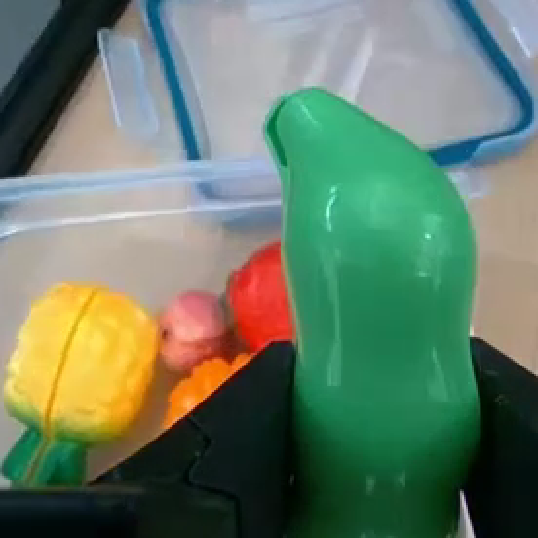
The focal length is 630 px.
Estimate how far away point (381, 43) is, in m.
0.326
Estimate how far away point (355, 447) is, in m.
0.079
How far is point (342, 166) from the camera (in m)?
0.080
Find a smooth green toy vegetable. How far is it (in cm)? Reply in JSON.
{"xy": [379, 242], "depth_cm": 7.5}
